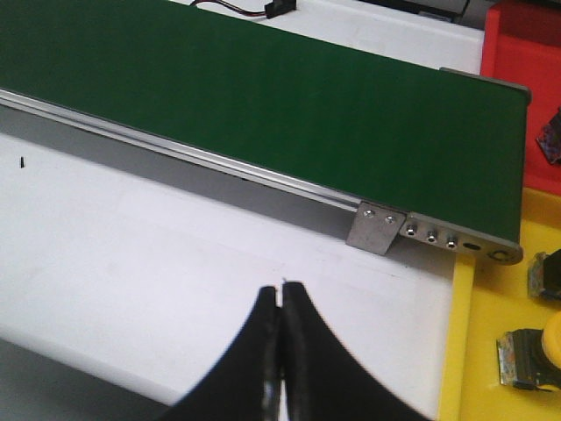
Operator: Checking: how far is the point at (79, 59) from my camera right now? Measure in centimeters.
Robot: ~36.9 centimeters
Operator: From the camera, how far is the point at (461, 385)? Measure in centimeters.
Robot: ~28.7 centimeters
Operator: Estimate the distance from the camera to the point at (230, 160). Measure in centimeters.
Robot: ~32.3 centimeters
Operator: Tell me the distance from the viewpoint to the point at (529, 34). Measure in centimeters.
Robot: ~49.8 centimeters
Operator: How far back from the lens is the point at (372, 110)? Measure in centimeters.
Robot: ~35.1 centimeters
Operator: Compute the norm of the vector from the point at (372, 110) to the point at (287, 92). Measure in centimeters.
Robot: ~7.2 centimeters
